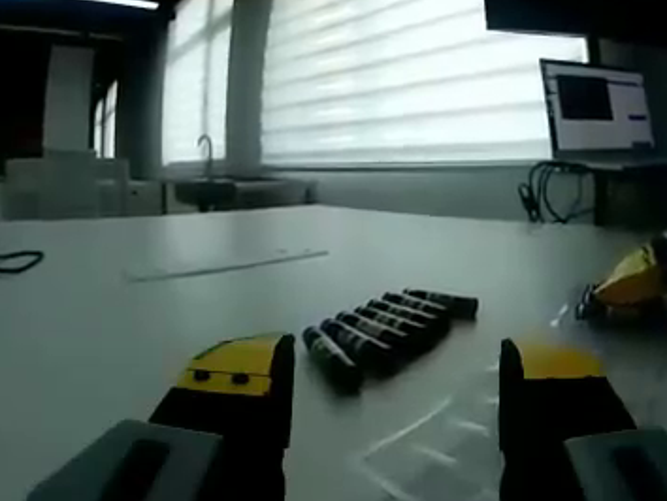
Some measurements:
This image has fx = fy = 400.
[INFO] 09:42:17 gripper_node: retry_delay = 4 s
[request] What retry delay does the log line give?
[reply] 4 s
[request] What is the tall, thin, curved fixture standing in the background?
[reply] A faucet
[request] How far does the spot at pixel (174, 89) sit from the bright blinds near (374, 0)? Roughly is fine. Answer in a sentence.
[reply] I get 2.7 metres.
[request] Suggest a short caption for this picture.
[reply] Gripper facing a row of dark cylinders
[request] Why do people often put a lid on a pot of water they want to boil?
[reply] The lid keeps heat in, so the water boils sooner.
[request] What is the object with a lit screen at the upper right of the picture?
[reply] It is an open laptop.
